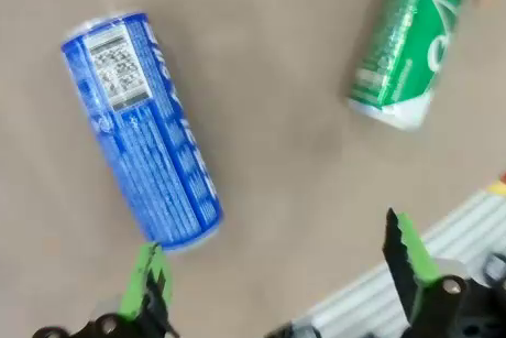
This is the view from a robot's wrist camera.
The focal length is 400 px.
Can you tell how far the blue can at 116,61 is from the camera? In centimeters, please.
19.0
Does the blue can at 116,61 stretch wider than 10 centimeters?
no
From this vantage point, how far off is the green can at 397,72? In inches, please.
8.8
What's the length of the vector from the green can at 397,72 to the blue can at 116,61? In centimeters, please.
15.8
